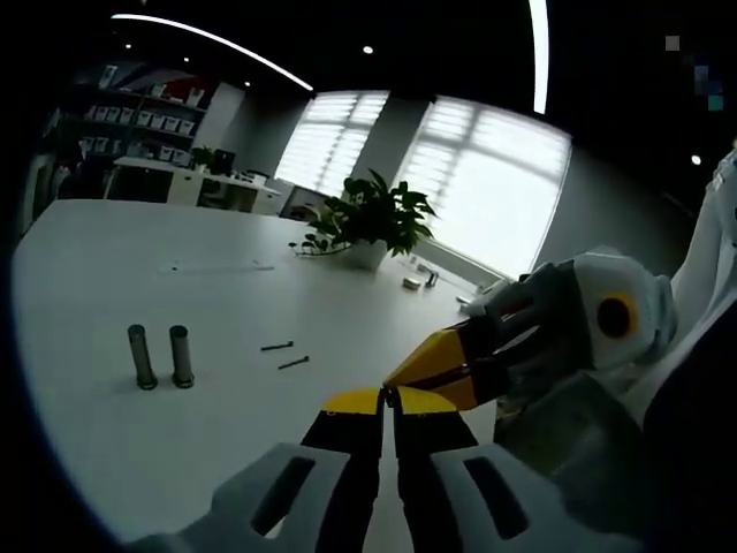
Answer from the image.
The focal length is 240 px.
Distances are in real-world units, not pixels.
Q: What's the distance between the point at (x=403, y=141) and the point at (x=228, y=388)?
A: 303.3 cm.
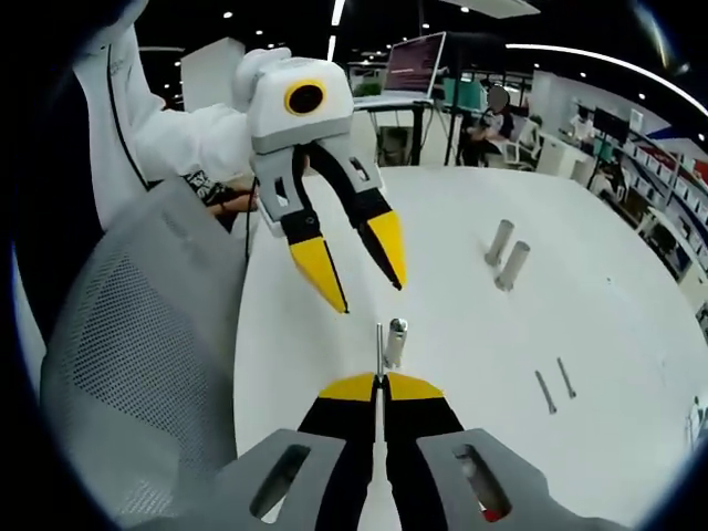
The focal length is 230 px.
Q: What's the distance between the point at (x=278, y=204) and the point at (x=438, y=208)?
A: 33.2 cm.
